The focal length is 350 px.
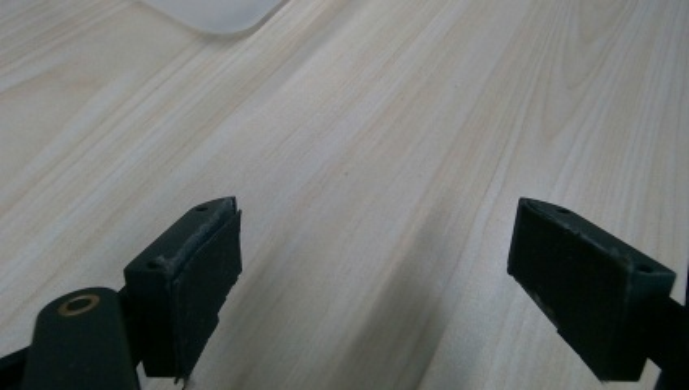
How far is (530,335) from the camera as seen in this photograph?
0.400ft

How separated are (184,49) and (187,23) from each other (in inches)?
0.44

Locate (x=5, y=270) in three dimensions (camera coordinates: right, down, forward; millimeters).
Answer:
(-105, 23, 108)

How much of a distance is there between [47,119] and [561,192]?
0.207 meters

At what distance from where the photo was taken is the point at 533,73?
18.0 centimetres

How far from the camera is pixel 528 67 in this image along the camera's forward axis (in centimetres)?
18.2

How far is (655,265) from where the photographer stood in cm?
6.4

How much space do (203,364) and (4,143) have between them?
0.107 meters

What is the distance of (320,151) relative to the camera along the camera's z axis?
0.142 meters

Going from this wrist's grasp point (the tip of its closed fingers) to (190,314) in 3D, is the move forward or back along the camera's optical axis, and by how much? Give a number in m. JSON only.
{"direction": "back", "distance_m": 0.045}

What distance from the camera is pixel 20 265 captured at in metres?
0.109

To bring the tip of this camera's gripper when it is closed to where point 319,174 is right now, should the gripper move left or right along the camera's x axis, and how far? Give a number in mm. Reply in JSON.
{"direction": "left", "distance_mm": 19}

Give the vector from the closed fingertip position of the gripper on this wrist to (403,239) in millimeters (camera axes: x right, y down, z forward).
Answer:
(12, 9, 18)

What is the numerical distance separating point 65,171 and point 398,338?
129 millimetres

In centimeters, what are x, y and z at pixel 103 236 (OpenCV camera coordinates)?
(-8.0, 1.4, 11.7)

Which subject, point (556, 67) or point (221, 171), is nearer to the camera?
point (221, 171)

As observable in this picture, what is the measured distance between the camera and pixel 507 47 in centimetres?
18.6

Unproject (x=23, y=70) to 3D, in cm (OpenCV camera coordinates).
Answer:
(-12.6, -4.9, 13.8)

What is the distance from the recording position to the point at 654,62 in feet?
0.651

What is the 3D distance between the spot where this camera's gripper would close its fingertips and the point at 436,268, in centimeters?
3.4

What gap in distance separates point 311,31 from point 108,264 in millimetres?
131

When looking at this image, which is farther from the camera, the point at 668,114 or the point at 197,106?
the point at 668,114

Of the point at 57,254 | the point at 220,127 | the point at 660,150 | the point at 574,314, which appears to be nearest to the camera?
the point at 574,314

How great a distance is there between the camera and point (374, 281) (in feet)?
0.403

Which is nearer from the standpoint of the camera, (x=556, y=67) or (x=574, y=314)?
(x=574, y=314)

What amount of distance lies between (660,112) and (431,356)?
178mm

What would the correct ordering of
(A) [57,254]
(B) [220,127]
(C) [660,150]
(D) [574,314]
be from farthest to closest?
1. (C) [660,150]
2. (B) [220,127]
3. (A) [57,254]
4. (D) [574,314]
